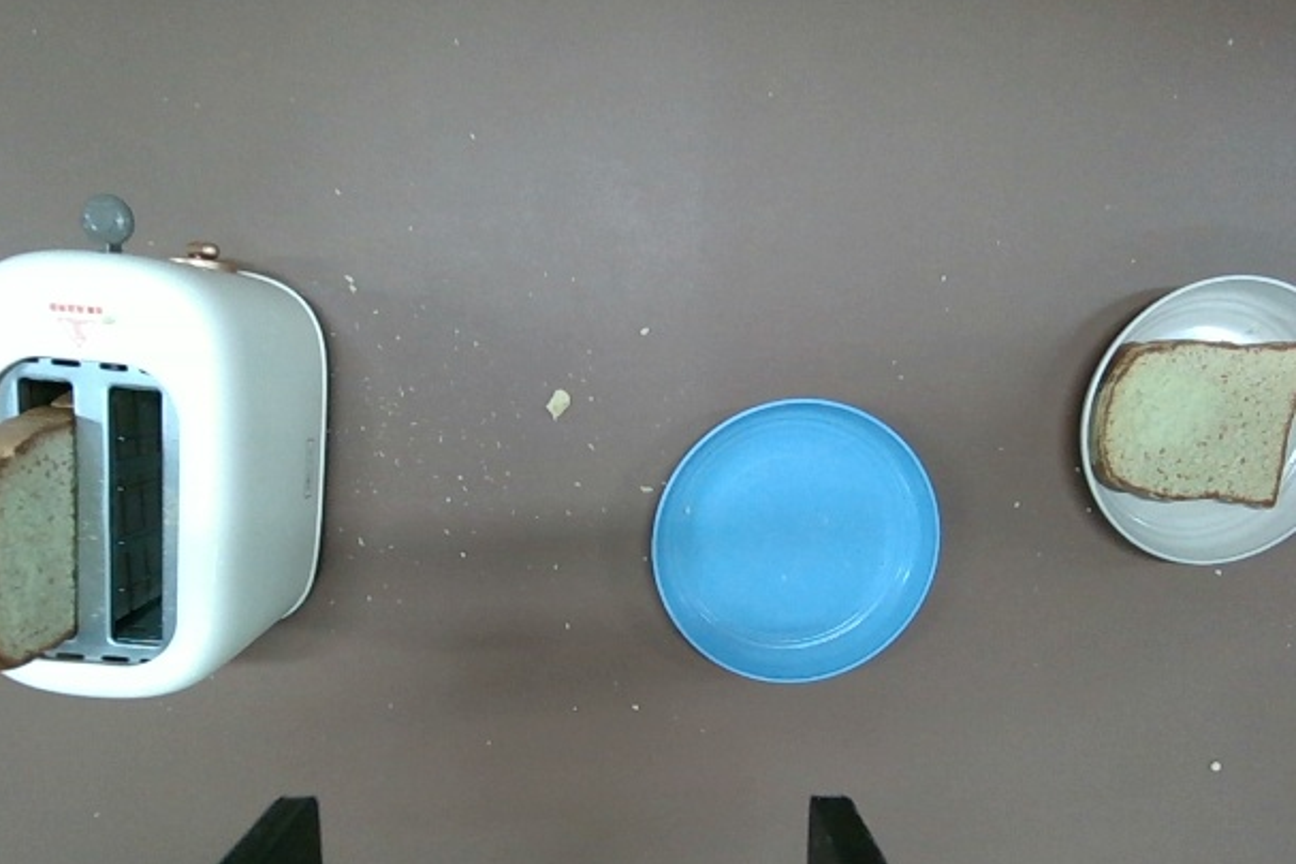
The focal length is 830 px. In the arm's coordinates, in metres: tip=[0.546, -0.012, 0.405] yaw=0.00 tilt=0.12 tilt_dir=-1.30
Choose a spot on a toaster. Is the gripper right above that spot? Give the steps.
Toaster: pixel (188, 359)
Spot straight below the gripper: (584, 469)
Offset right in the image: about -0.184 m
Offset up in the image: about 0.085 m
Image right, in the arm's axes = (cos(yaw), sin(yaw)) = (cos(0.00), sin(0.00)) = (1.000, 0.000)
Image up, in the arm's axes = (-sin(yaw), cos(yaw)) = (0.000, 1.000)
Move = offset right * image right + offset up * image up = -0.184 * (1.000, 0.000) + 0.085 * (0.000, 1.000) = (-0.184, 0.085) m
Goal = tip + move = (0.546, -0.012) + (-0.184, 0.085) = (0.362, 0.073) m
Distance to move = sqrt((-0.184)^2 + 0.085^2) = 0.203 m
Lined up (within 0.02 m)? 0.203 >= 0.02, so no
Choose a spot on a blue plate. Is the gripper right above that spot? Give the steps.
Blue plate: pixel (795, 540)
Spot straight below the gripper: (584, 469)
Offset right in the image: about 0.146 m
Offset up in the image: about -0.054 m
Image right, in the arm's axes = (cos(yaw), sin(yaw)) = (cos(0.00), sin(0.00)) = (1.000, 0.000)
Image up, in the arm's axes = (-sin(yaw), cos(yaw)) = (0.000, 1.000)
Move = offset right * image right + offset up * image up = 0.146 * (1.000, 0.000) + (-0.054) * (0.000, 1.000) = (0.146, -0.054) m
Goal = tip + move = (0.546, -0.012) + (0.146, -0.054) = (0.692, -0.066) m
Distance to move = sqrt(0.146^2 + (-0.054)^2) = 0.156 m
Lined up (within 0.02 m)? 0.156 >= 0.02, so no
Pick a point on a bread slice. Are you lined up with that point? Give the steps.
Bread slice: pixel (3, 498)
Spot straight below the gripper: (584, 469)
Offset right in the image: about -0.242 m
Offset up in the image: about 0.030 m (measured in the arm's xy plane; from this camera angle, the point appears below the landing spot)
Image right, in the arm's axes = (cos(yaw), sin(yaw)) = (cos(0.00), sin(0.00)) = (1.000, 0.000)
Image up, in the arm's axes = (-sin(yaw), cos(yaw)) = (0.000, 1.000)
Move = offset right * image right + offset up * image up = -0.242 * (1.000, 0.000) + 0.030 * (0.000, 1.000) = (-0.242, 0.030) m
Goal = tip + move = (0.546, -0.012) + (-0.242, 0.030) = (0.304, 0.018) m
Distance to move = sqrt((-0.242)^2 + 0.030^2) = 0.244 m
Lined up (within 0.02 m)? 0.244 >= 0.02, so no
